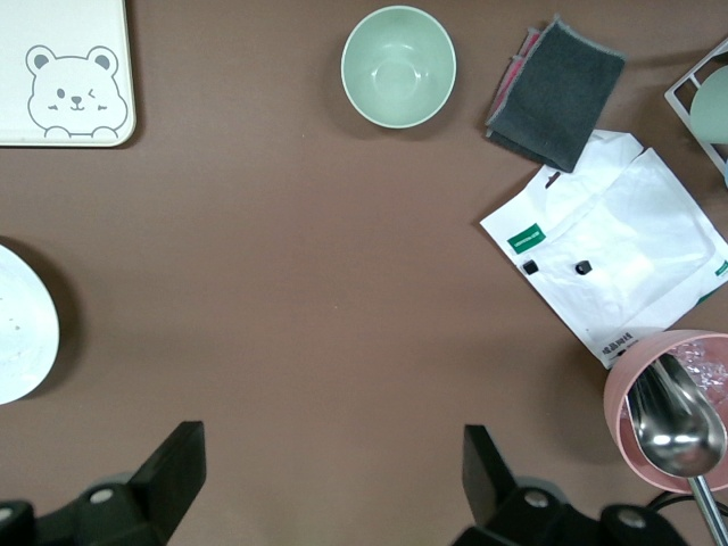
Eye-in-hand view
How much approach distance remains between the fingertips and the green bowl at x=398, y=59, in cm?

35.9 cm

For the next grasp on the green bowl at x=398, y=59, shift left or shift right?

right

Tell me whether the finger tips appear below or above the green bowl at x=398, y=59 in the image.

below

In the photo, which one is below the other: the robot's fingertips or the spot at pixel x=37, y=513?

the spot at pixel x=37, y=513

